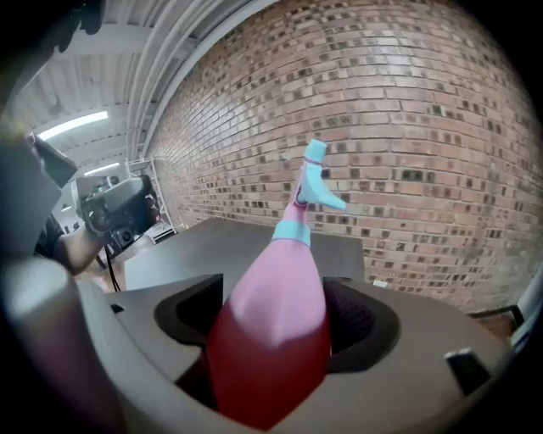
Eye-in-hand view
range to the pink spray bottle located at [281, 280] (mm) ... 65
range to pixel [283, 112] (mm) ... 572
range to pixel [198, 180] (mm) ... 1267
